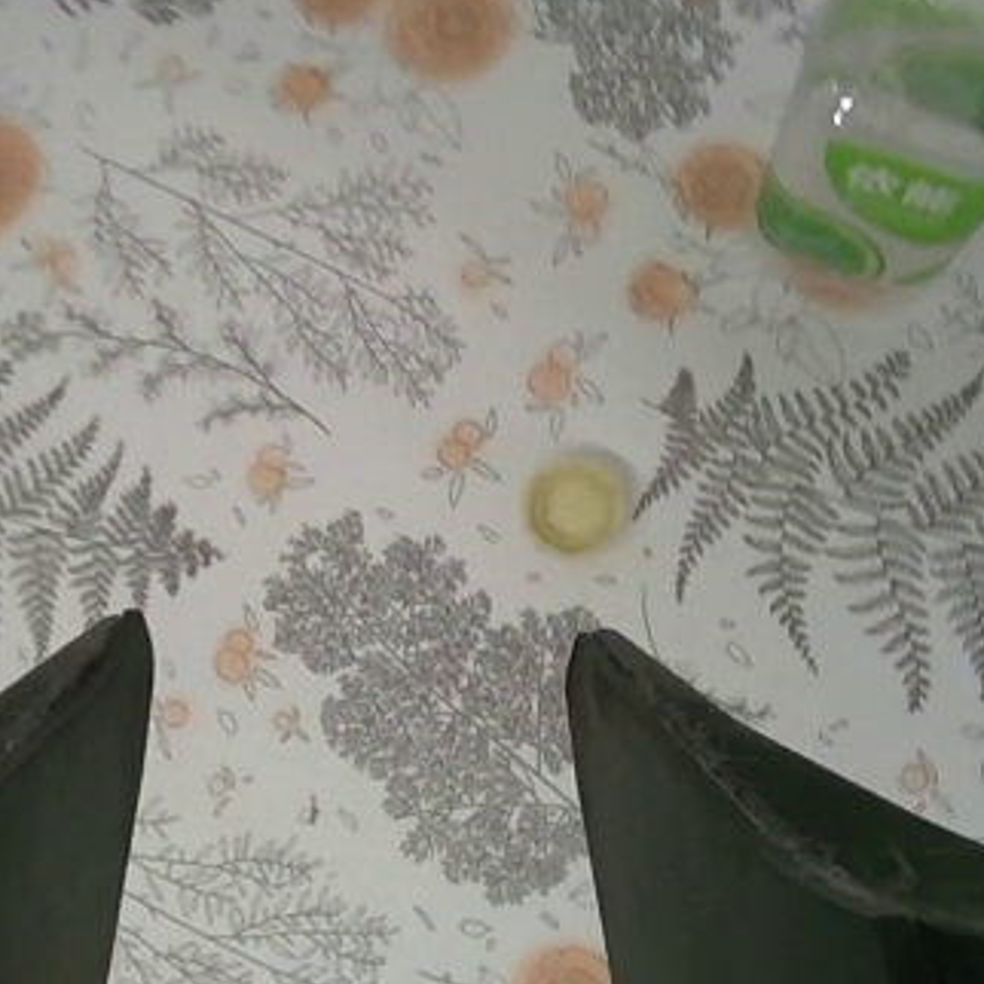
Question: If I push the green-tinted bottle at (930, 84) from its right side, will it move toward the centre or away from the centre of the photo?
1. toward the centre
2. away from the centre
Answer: 1

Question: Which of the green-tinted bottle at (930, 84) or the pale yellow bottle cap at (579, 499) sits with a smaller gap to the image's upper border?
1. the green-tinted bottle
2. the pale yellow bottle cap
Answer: 1

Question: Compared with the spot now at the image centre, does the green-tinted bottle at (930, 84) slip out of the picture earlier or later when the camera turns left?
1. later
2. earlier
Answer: 2

